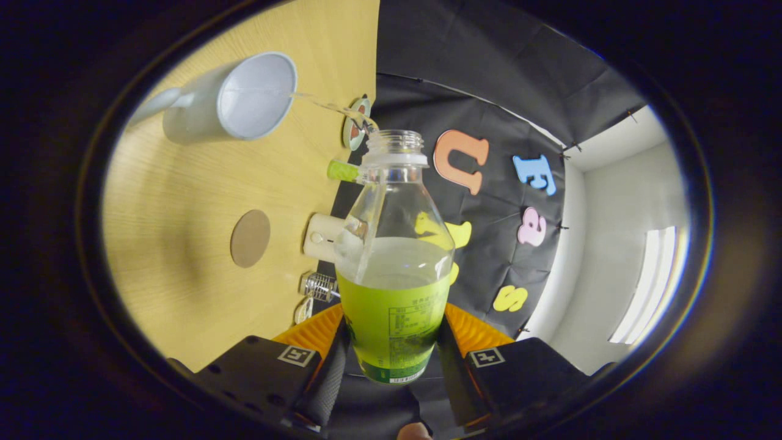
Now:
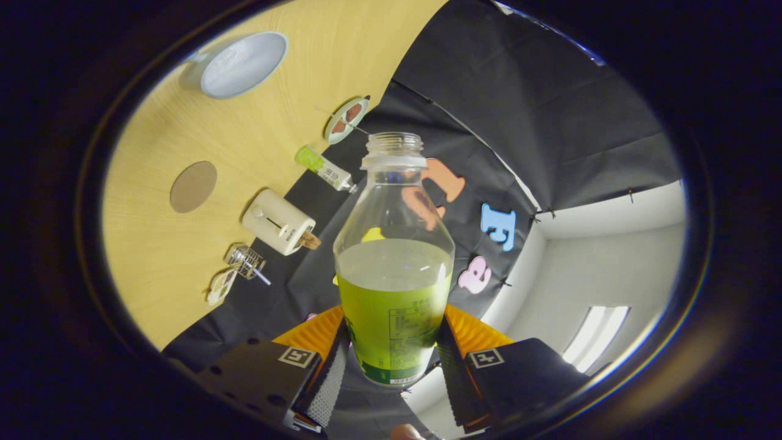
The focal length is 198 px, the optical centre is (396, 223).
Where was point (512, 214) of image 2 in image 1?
[542, 158]
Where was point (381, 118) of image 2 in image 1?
[387, 109]
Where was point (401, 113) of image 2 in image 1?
[401, 99]
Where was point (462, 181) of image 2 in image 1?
[484, 142]
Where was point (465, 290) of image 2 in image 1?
[527, 245]
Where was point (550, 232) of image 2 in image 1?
[583, 165]
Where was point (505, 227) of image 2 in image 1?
[541, 172]
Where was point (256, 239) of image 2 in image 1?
[321, 263]
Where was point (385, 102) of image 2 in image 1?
[383, 95]
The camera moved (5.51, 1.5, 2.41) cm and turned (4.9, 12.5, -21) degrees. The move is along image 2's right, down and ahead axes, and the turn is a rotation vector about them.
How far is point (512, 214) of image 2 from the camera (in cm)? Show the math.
Same point in image 1: (542, 158)
Lens distortion: too large to triangulate
Depth ~ 111.3 cm
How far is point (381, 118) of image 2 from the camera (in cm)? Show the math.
Same point in image 1: (387, 109)
Lens distortion: too large to triangulate
Depth ~ 78.3 cm
